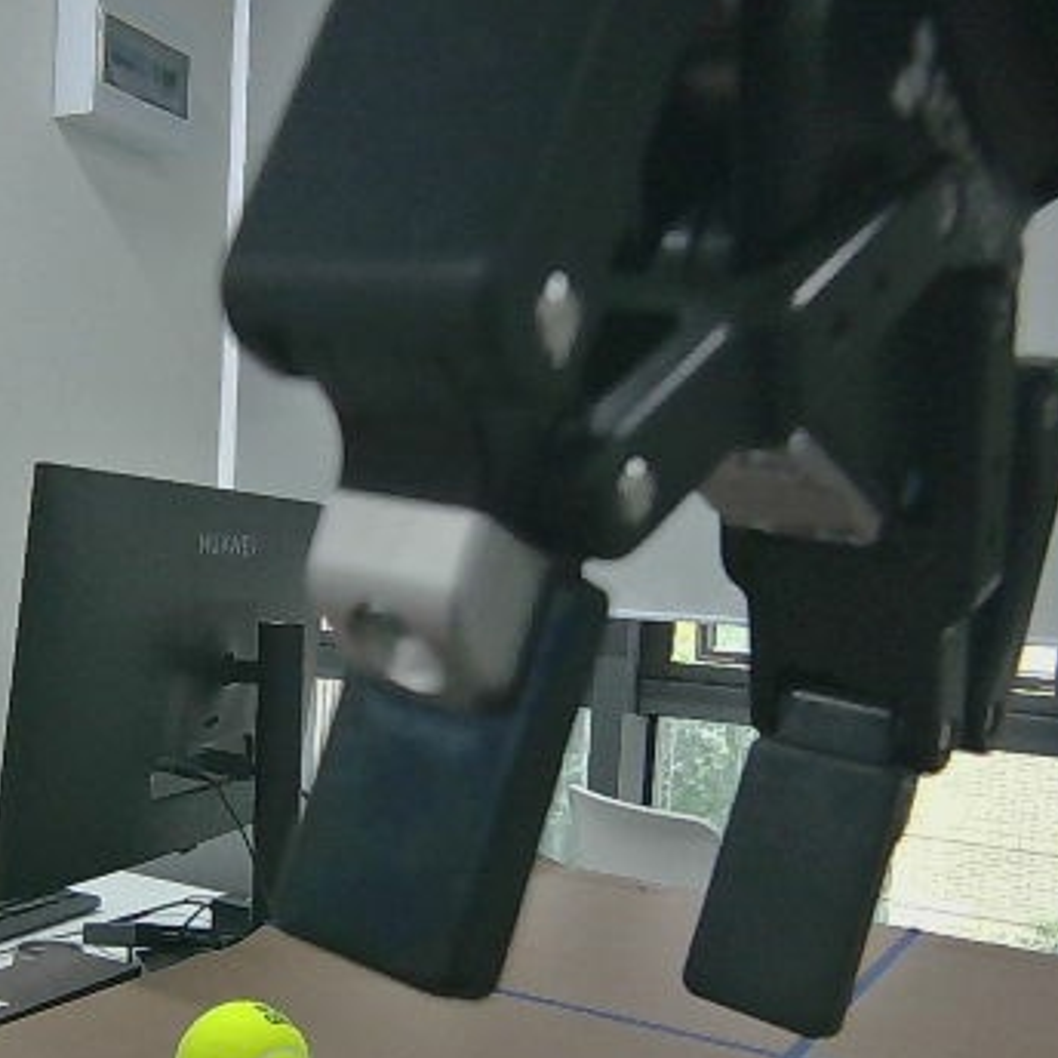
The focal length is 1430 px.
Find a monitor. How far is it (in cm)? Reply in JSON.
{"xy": [136, 659], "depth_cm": 113.9}
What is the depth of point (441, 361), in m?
0.125
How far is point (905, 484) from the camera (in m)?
0.198
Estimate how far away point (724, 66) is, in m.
0.145
